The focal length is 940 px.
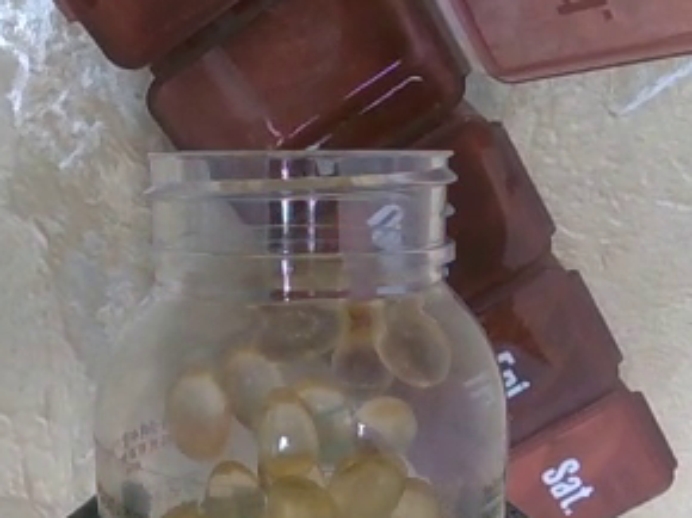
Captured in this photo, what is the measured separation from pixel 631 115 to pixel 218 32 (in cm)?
7.5

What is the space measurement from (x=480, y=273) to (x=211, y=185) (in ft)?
0.183

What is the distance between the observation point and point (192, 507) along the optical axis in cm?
9.7

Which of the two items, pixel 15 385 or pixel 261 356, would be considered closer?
pixel 261 356

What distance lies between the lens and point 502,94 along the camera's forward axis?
0.160m

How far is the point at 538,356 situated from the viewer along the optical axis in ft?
0.504

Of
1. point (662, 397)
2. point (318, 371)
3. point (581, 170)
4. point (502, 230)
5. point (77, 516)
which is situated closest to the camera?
point (318, 371)

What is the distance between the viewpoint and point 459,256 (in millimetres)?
143

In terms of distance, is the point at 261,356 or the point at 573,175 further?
the point at 573,175

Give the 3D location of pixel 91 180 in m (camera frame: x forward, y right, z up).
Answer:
(0.155, -0.041, 0.013)

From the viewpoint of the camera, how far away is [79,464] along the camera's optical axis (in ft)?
0.584

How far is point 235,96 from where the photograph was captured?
131 millimetres

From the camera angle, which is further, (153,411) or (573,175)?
(573,175)

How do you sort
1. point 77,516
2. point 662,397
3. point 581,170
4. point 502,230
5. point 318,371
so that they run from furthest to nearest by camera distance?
point 662,397 → point 581,170 → point 502,230 → point 77,516 → point 318,371

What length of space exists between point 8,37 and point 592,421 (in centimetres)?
11.3

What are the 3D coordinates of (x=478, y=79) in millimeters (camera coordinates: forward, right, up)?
(158, 21, 28)

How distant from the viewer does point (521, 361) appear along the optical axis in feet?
0.504

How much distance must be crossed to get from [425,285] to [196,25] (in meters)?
0.046

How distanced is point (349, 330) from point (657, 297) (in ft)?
0.324

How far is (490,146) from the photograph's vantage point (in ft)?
0.458

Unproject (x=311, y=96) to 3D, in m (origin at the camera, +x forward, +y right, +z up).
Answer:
(0.133, -0.005, 0.022)

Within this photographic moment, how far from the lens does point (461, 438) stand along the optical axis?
10.4 cm

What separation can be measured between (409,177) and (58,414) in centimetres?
9.9
